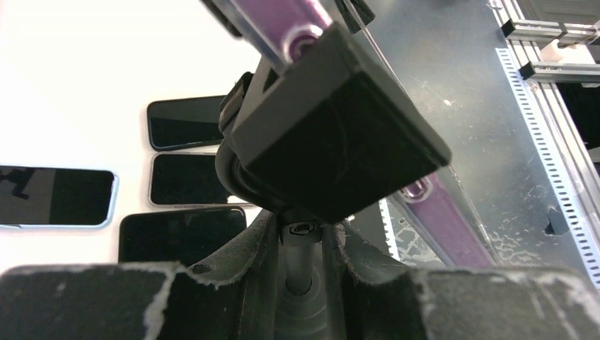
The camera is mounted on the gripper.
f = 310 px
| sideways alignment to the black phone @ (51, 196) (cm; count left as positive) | 29.8 |
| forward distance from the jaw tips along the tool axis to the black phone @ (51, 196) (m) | 0.127 |
